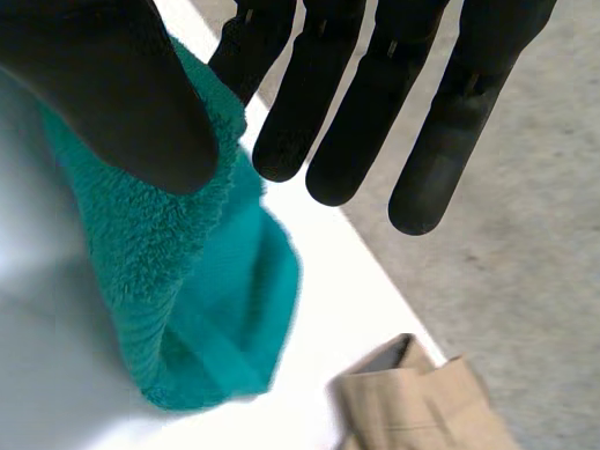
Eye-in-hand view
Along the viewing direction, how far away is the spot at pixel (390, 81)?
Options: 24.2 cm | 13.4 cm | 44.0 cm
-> 13.4 cm
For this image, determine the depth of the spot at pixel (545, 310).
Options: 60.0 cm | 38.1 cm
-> 60.0 cm
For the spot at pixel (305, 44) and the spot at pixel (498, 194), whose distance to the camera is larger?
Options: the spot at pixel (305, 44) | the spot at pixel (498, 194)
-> the spot at pixel (498, 194)
